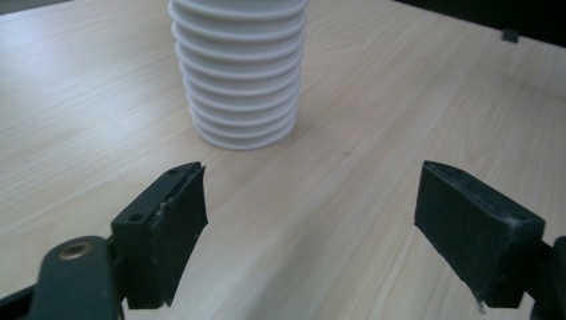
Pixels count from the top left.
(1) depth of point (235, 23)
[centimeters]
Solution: 15.2
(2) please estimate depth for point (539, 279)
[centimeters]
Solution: 6.1
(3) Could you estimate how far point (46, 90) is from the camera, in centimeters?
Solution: 25.1
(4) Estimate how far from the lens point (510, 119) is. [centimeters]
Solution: 27.8
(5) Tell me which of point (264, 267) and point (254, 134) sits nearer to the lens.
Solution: point (264, 267)
